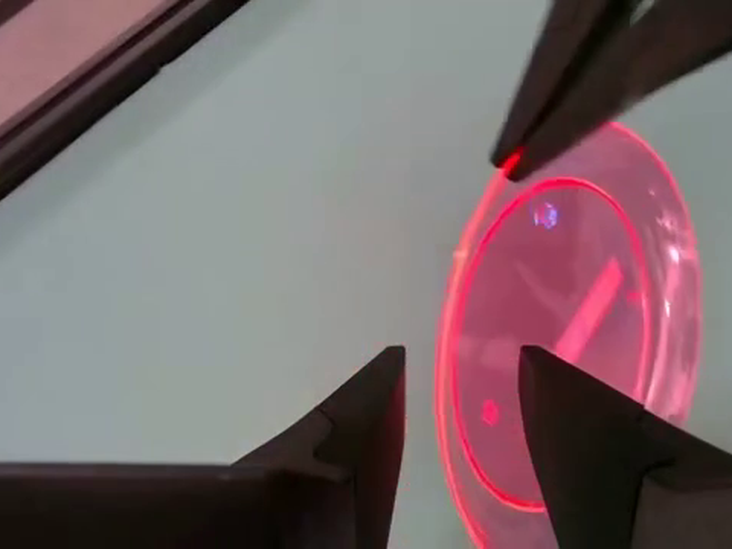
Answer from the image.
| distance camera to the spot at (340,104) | 27.4 centimetres. |
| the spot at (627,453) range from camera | 5.9 centimetres. |
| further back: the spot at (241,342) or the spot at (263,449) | The spot at (241,342). |
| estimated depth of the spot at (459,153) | 26.1 centimetres. |
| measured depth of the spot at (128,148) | 27.6 centimetres. |
